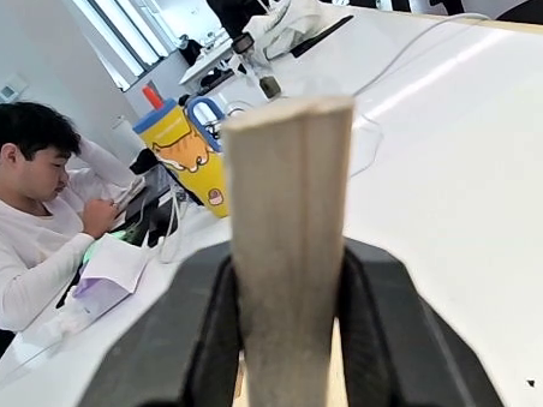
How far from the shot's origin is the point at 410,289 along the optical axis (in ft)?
0.218

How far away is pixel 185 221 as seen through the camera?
76.2 centimetres

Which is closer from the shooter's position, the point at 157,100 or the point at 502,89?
the point at 502,89

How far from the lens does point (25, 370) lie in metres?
0.661

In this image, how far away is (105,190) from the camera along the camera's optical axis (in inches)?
51.29

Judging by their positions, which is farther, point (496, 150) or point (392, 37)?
point (392, 37)

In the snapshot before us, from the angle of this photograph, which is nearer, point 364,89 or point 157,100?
point 157,100

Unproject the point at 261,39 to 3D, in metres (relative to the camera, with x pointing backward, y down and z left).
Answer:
(-1.496, -0.641, 0.039)

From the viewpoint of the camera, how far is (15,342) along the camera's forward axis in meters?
0.810

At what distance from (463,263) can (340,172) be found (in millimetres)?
273

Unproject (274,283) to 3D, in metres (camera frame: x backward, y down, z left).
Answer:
(-0.079, 0.018, -0.001)

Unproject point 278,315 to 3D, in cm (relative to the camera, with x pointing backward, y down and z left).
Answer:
(-8.2, 2.6, -0.2)

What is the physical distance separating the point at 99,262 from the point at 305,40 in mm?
1148

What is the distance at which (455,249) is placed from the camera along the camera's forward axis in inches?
12.30

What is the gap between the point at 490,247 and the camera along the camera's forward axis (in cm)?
29.2

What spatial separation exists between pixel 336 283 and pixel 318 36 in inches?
57.26

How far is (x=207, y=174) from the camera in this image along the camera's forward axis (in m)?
0.627

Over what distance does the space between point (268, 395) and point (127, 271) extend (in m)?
0.633

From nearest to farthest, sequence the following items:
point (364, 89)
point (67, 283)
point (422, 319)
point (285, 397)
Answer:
point (422, 319) < point (285, 397) < point (364, 89) < point (67, 283)

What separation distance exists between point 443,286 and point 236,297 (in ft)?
0.857

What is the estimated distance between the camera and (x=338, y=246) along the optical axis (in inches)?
3.02

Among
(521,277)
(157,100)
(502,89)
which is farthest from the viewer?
(157,100)
